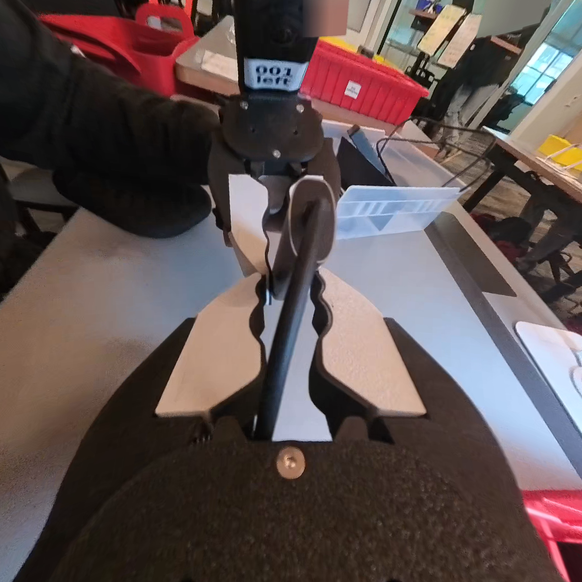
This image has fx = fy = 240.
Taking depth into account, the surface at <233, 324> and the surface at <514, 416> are 0.361 meters apart.
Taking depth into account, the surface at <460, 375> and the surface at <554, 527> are 0.137 meters apart.
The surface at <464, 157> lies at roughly 4.096 meters from the camera.
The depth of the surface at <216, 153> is 0.169 meters.
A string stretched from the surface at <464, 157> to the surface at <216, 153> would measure 5.365 meters.
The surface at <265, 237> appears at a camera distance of 0.165 meters.
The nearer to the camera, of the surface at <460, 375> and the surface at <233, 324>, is the surface at <233, 324>.
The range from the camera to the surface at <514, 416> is 0.280 meters.
